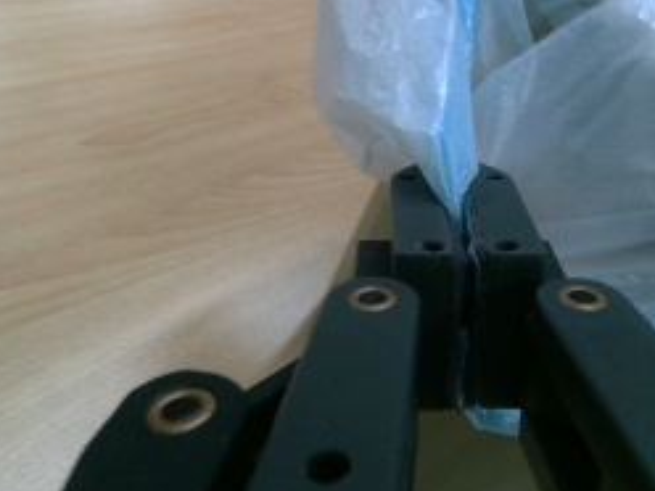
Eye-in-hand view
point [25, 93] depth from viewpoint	12.3 in.
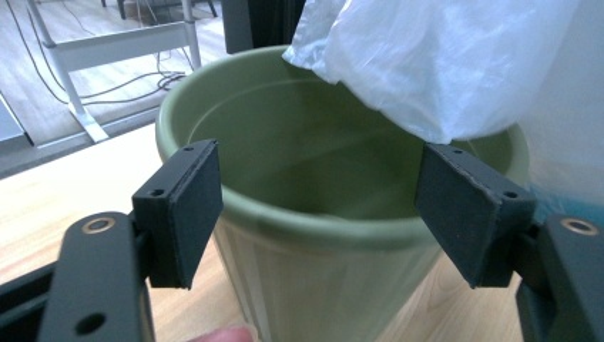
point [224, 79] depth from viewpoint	9.6 in.
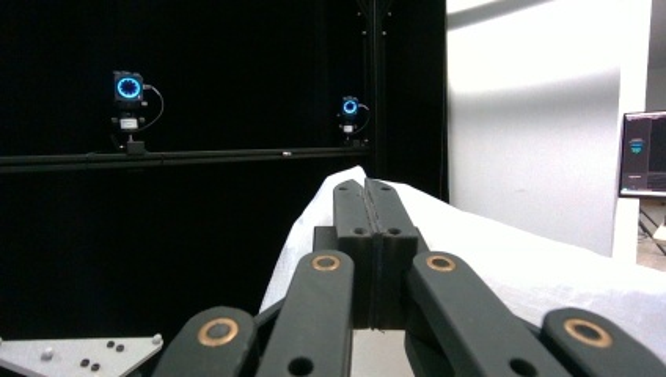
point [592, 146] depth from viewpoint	56.1 in.
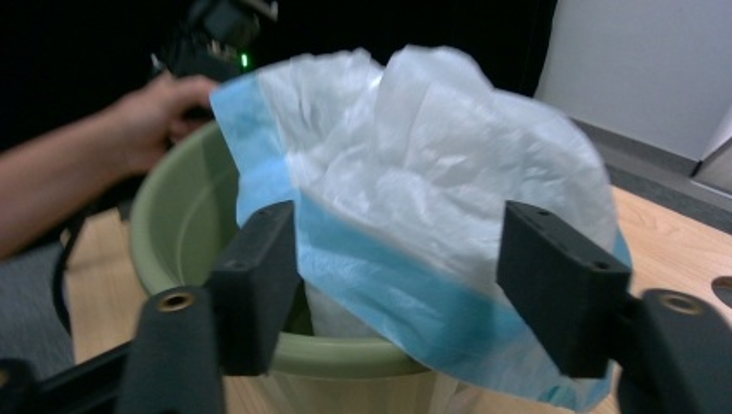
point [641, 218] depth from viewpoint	16.9 in.
